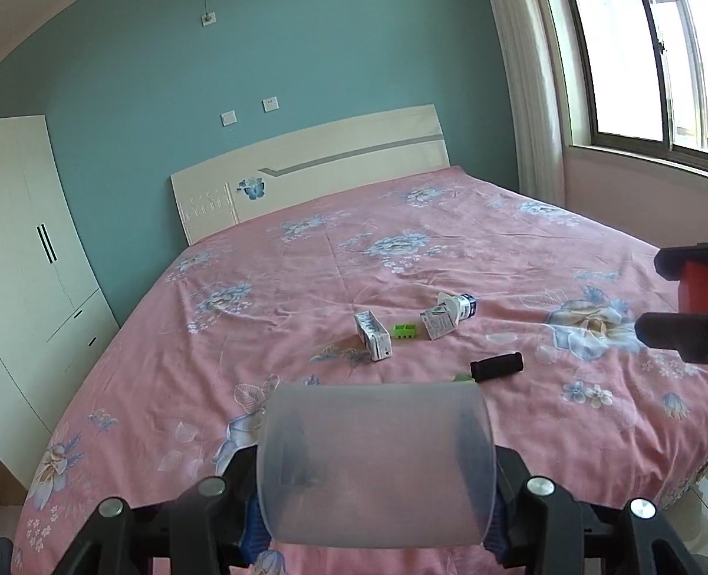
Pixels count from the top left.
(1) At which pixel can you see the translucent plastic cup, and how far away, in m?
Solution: column 376, row 467, 0.07m
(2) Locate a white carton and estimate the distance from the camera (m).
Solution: column 373, row 334, 0.64m
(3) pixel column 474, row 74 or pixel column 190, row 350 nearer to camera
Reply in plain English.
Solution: The nearer to the camera, of pixel column 474, row 74 and pixel column 190, row 350, is pixel column 190, row 350.
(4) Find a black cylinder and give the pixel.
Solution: column 497, row 365
